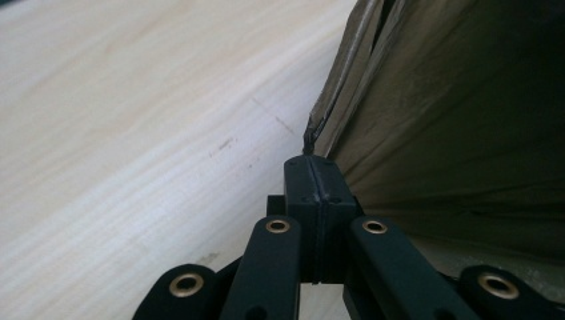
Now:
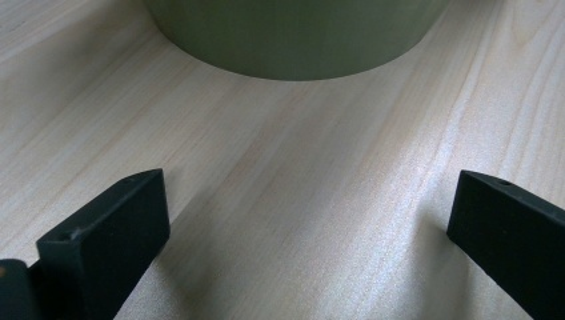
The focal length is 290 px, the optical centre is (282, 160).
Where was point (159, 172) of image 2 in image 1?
on the gripper
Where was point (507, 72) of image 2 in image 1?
out of view
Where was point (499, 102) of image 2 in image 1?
out of view
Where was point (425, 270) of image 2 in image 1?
out of view
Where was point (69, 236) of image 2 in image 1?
on the gripper
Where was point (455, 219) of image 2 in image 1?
on the gripper
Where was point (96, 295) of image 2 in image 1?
on the gripper
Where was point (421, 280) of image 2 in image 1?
out of view
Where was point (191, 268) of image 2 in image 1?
out of view
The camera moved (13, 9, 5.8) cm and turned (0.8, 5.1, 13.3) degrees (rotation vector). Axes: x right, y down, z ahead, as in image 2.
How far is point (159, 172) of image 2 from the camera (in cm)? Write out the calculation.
Match in image 1: it moves with the camera, so can't triangulate
Depth ≈ 7.9 cm
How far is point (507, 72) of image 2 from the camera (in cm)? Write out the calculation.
Match in image 1: out of view, so can't triangulate
Depth ≈ 13.0 cm
